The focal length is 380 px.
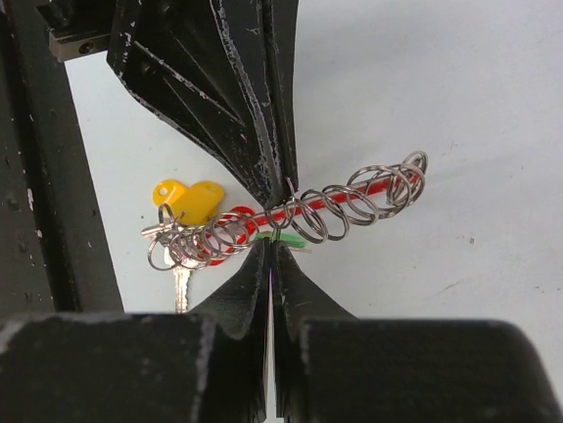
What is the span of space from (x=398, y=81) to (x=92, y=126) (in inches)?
8.93

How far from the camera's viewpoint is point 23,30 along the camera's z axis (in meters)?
0.28

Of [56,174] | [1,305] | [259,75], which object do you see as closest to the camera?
[259,75]

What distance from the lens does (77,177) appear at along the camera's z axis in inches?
10.66

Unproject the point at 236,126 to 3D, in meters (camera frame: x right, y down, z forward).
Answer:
(-0.017, -0.033, 0.147)

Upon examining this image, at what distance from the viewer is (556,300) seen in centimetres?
28.1

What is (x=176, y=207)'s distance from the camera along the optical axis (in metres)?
0.26

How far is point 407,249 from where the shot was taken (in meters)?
0.28

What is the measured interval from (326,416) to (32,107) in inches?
12.66

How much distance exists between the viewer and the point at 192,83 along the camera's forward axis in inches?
5.73

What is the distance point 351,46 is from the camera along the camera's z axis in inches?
11.27

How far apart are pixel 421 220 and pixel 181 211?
0.17 m

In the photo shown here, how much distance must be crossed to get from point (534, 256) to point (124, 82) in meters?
0.29

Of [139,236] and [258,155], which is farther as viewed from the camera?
[139,236]

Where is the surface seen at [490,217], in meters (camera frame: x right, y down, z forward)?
(0.154, 0.005, 0.284)

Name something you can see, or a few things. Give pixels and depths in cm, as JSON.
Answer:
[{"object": "plain silvery key", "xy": [179, 287], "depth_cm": 26.2}, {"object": "yellow tag", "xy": [192, 200], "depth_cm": 25.7}]

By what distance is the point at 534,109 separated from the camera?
292 millimetres

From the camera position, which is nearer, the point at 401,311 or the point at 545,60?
the point at 401,311
